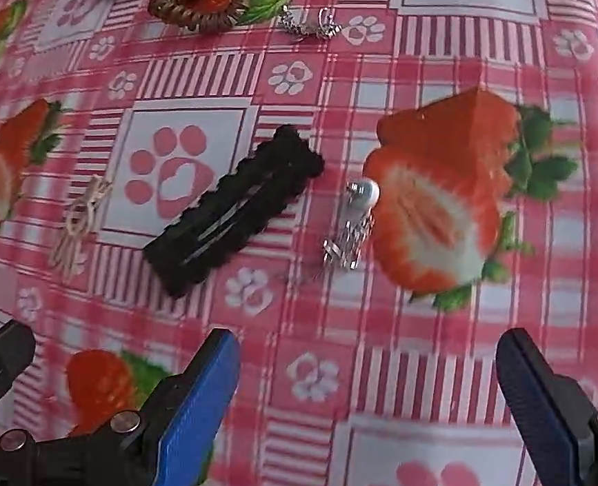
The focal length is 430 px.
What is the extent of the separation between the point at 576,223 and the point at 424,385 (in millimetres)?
83

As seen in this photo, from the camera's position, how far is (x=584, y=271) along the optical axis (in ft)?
0.424

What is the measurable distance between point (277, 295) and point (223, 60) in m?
0.116

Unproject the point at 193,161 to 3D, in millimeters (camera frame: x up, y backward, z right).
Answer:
(35, -182, -47)

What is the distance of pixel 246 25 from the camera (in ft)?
0.631

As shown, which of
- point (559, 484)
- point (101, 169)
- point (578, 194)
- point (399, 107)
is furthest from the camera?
point (101, 169)

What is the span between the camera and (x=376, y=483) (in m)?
0.135

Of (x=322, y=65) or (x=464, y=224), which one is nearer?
(x=464, y=224)

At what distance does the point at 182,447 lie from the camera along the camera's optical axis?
0.079 meters

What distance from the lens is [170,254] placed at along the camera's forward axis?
0.164 m

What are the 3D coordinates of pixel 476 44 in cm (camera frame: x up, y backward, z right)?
(8.7, -15.8, 7.5)

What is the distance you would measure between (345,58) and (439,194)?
75 mm

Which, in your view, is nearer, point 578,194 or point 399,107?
point 578,194

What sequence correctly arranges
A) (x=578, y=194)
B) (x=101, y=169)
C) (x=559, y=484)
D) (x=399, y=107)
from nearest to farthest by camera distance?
(x=559, y=484) < (x=578, y=194) < (x=399, y=107) < (x=101, y=169)

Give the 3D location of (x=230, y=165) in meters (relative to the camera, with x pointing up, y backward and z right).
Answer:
(0.033, -0.177, -0.030)

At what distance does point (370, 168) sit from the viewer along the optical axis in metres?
0.160

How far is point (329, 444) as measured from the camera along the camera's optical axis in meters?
0.143

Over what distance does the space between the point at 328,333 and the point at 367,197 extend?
5.1 cm

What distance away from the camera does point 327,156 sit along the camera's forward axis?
16.6 centimetres

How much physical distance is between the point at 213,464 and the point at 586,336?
15.2 centimetres

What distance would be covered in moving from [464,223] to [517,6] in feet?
0.369

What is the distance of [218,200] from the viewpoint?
0.548ft
